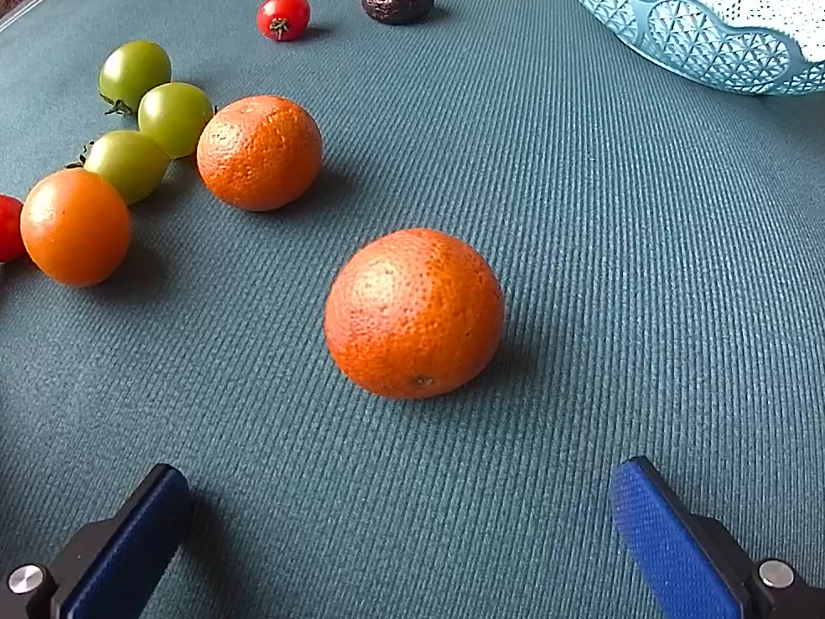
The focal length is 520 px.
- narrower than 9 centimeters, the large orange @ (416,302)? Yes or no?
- yes
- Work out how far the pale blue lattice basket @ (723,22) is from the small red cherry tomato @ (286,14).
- approx. 20.7 centimeters
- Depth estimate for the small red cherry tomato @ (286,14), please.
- approx. 22.9 centimeters
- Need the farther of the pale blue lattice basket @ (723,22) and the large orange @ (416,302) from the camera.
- the pale blue lattice basket
